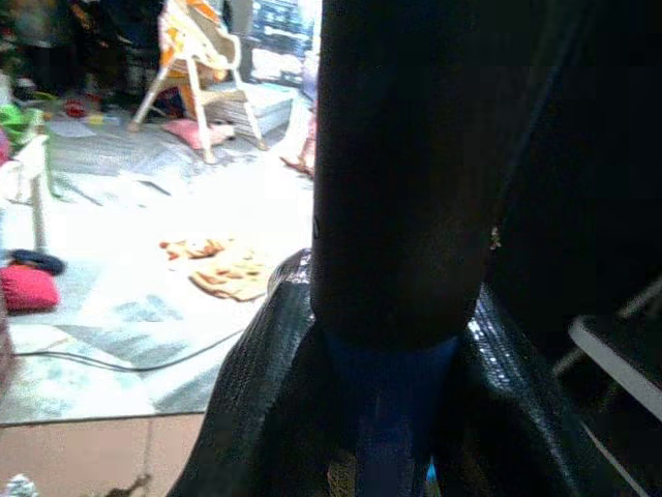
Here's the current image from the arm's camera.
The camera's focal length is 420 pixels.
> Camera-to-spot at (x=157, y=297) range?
The camera is 128.9 cm from the spot at (x=157, y=297).
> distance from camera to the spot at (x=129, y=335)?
Somewhere near 114.0 cm.
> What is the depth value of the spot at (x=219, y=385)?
Approximately 6.1 cm.
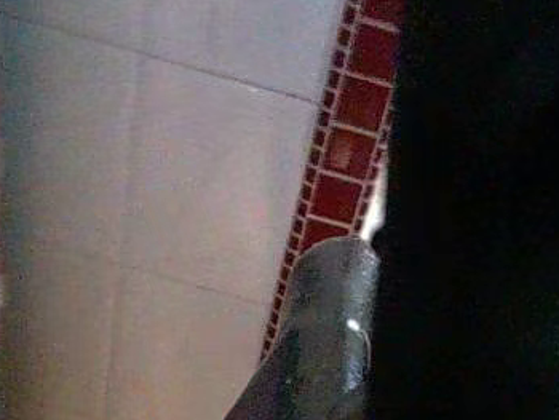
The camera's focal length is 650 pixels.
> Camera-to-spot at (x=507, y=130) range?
The camera is 5.3 cm from the spot at (x=507, y=130).
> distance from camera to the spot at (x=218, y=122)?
Somewhere near 64.6 cm.
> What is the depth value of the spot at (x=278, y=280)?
Approximately 69.6 cm.
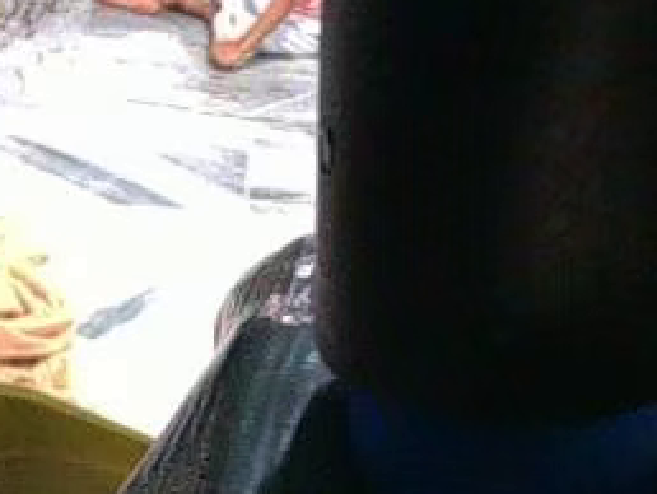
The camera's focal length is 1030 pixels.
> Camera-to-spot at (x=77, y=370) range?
The camera is 126.1 cm from the spot at (x=77, y=370).
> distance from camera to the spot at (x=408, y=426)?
Somewhere near 6.0 cm.
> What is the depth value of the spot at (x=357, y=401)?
Approximately 6.3 cm.
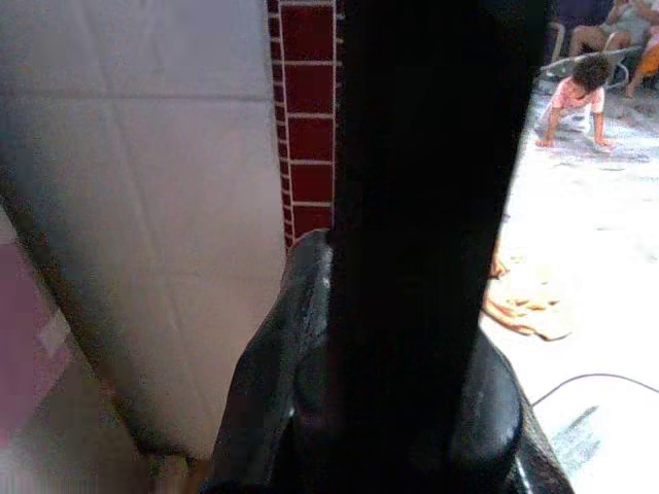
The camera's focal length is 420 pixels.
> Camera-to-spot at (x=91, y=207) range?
The camera is 52.1 cm from the spot at (x=91, y=207).
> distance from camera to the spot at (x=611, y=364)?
Somewhere near 103.5 cm.
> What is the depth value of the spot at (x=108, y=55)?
Approximately 41.2 cm.
